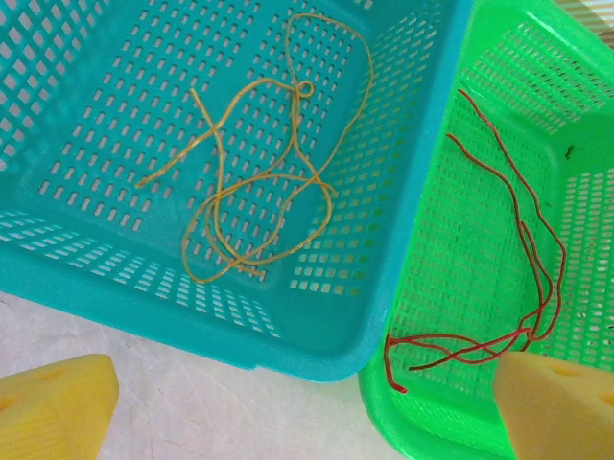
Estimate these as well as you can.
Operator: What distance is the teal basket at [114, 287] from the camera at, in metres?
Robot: 0.166
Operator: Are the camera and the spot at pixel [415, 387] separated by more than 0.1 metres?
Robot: yep
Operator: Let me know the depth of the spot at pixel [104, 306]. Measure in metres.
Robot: 0.162
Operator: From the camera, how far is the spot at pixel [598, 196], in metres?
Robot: 0.398
